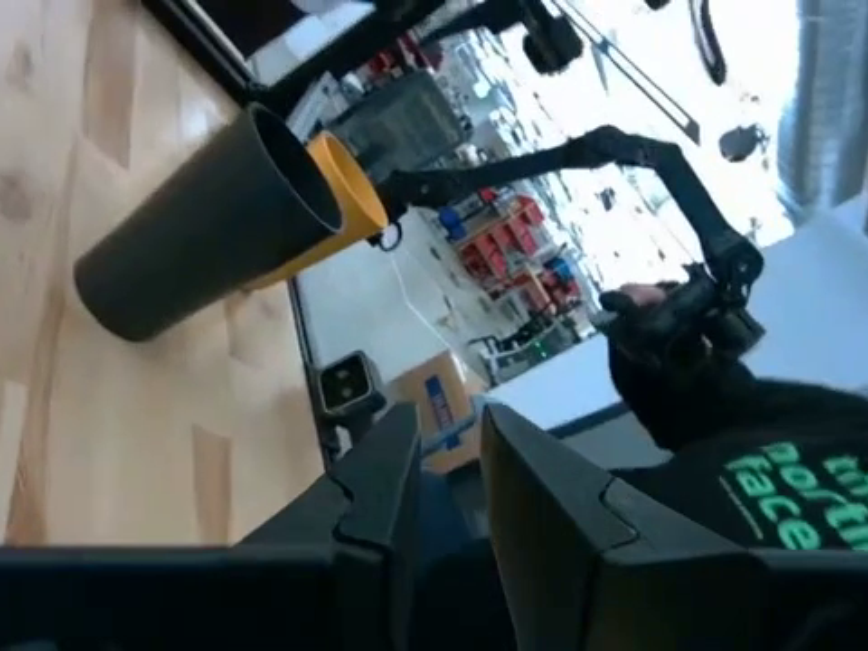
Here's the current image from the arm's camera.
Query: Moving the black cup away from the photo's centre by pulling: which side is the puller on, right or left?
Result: Left.
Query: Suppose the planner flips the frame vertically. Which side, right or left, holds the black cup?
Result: Left.
